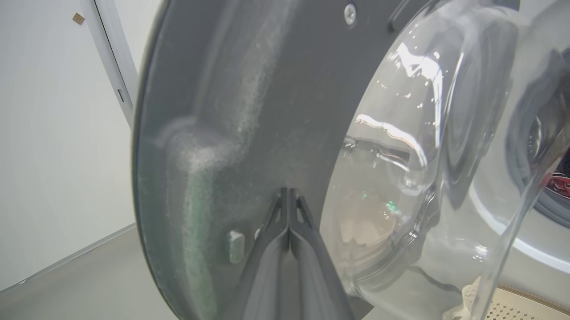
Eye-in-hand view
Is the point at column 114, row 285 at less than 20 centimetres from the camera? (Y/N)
N

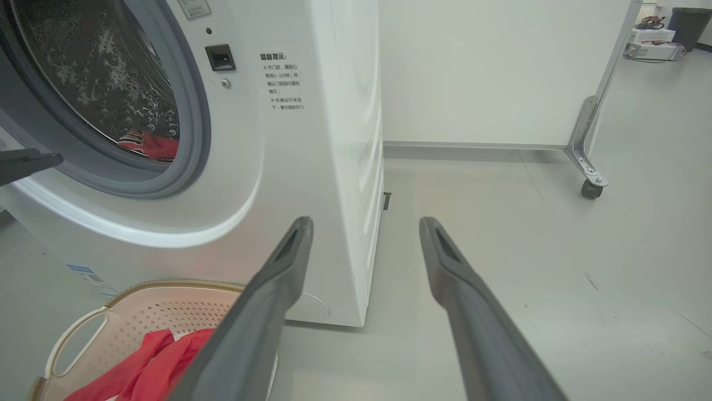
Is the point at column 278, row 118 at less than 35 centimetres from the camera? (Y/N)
Y

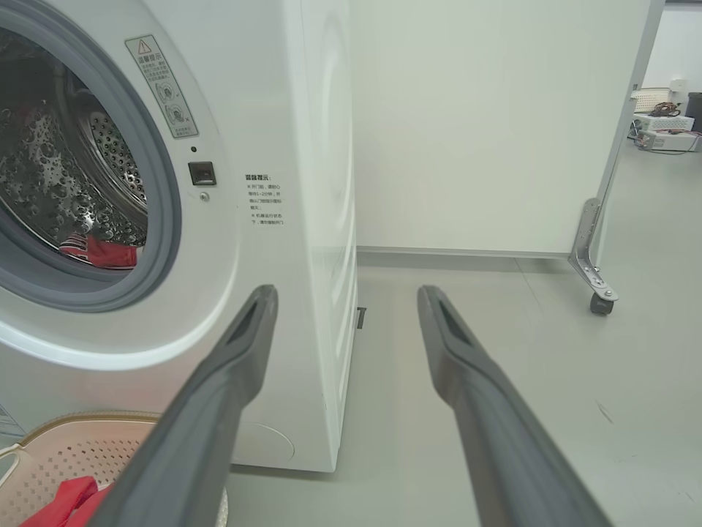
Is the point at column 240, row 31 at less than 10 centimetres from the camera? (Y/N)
N

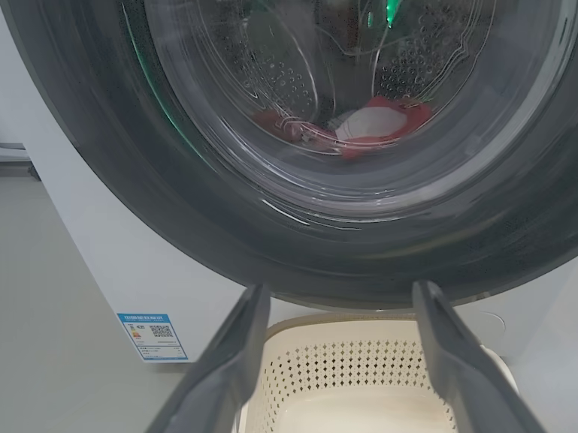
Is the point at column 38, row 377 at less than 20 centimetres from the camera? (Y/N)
N

